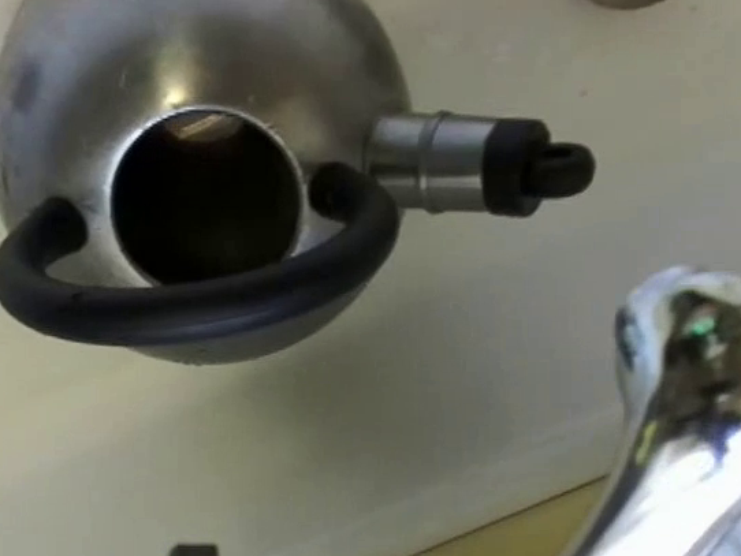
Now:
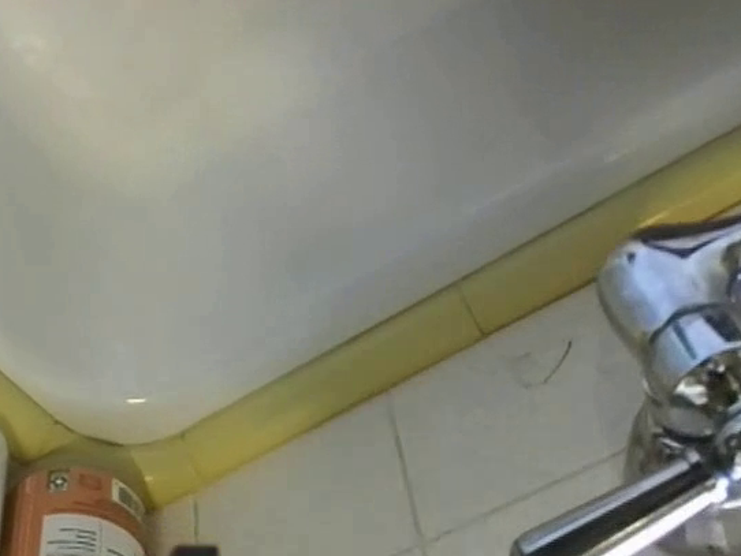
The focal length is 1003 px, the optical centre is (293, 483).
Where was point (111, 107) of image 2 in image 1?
out of view
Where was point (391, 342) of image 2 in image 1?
out of view
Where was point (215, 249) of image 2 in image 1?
out of view
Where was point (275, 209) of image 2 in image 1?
out of view
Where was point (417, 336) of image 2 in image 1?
out of view
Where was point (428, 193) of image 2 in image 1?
out of view
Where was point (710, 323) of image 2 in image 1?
out of view
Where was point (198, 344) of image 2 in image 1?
out of view
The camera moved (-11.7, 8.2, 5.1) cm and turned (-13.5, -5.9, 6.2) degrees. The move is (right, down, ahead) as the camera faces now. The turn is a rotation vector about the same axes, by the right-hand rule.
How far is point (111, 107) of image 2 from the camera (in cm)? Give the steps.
Match in image 1: out of view, so can't triangulate
Depth ≈ 52.5 cm
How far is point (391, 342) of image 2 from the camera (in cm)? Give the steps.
Match in image 1: out of view, so can't triangulate
Depth ≈ 45.7 cm
